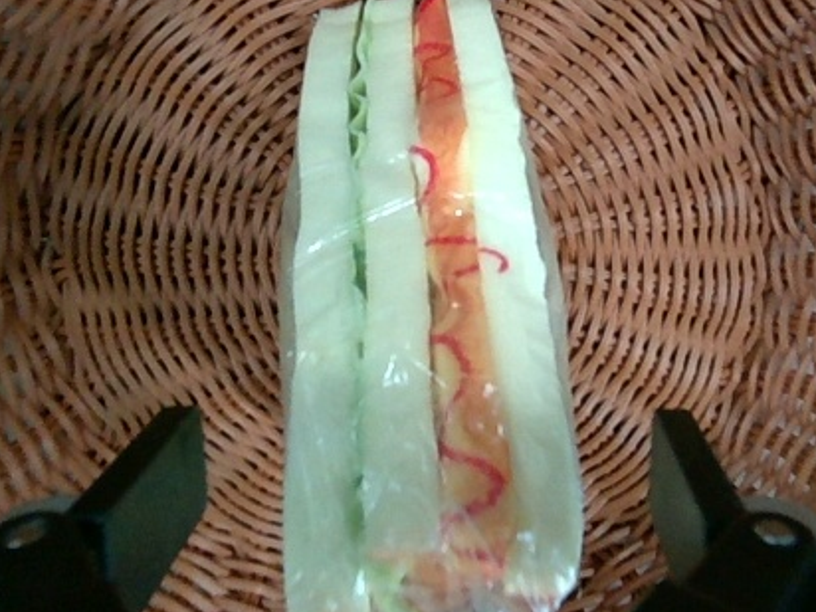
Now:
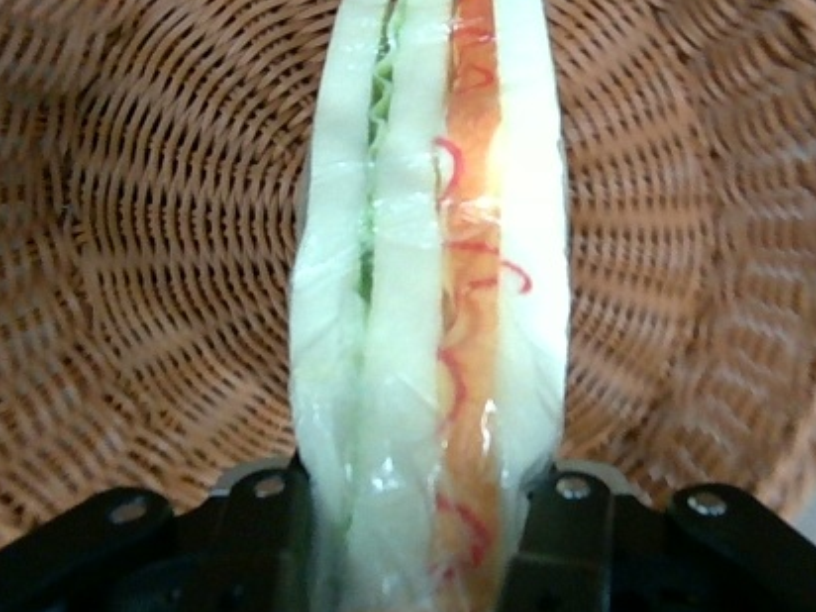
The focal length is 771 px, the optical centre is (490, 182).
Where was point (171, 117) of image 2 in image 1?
[164, 140]
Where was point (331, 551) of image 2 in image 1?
moved
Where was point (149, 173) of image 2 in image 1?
[139, 202]
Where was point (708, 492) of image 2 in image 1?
on the gripper
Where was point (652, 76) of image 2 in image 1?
[699, 94]
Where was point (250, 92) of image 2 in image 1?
[253, 112]
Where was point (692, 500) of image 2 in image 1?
on the gripper
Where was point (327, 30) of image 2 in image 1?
hidden
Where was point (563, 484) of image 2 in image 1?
on the gripper
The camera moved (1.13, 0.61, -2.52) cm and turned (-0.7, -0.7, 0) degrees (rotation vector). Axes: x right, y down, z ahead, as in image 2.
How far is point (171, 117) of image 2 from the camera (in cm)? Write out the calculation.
Same point in image 1: (164, 140)
Lens distortion: small
With the camera's turn undone = (164, 140) rotated by (0.7, 0.7, 0) degrees = (175, 131)
Parallax in y = 131 - 117 = 14 px
Pixels from centre = 131 - 182 = -51 px
Depth = (focal length · move down - pixels from centre · move ahead) / parallax = (771 · 0.61 - (-51) · (-2.52)) / 14 = (470.31 - 128.52) / 14 = 341.79 / 14 = 24.4 cm
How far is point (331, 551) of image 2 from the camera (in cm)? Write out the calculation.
Same point in image 1: it moved, so can't triangulate
Depth ≈ 11.4 cm
